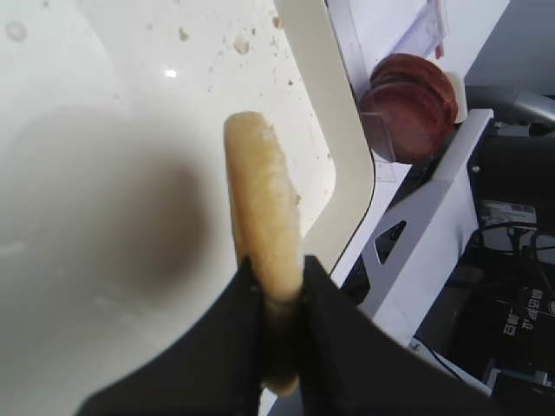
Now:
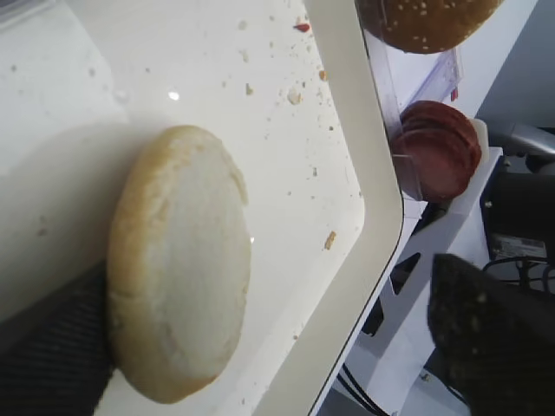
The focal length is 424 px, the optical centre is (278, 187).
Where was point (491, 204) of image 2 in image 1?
[478, 168]
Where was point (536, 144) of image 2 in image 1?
[541, 112]
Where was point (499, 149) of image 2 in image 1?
[490, 111]
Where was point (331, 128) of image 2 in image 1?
[291, 83]
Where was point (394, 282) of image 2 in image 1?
[379, 251]
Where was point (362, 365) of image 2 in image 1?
hidden
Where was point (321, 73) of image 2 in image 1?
[275, 19]
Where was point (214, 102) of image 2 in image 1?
[139, 47]
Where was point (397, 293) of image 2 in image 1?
[383, 262]
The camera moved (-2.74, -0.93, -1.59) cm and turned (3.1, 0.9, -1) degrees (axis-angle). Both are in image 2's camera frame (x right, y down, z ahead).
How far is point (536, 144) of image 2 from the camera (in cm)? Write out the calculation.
Match in image 1: (541, 112)
Lens distortion: small
Corrected for the turn = (541, 112) rotated by (-3.1, -0.9, 1) degrees = (531, 141)
Disparity in x = 531 - 536 = -5 px, too small to triangulate
Depth by eye ≈ 127.4 cm
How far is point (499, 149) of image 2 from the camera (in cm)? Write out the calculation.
Match in image 1: (490, 111)
Lens distortion: small
Corrected for the turn = (490, 111) rotated by (-3.1, -0.9, 1) degrees = (481, 139)
Disparity in x = 481 - 499 = -18 px
Pixels from centre = 481 - 278 = 203 px
Depth = (focal length * move right - pixels from centre * move ahead) / disparity = (424 * (-2.74) - 203 * (-1.59)) / (-18) = (-1161.76 - (-322.77)) / (-18) = -838.99 / (-18) = 46.6 cm
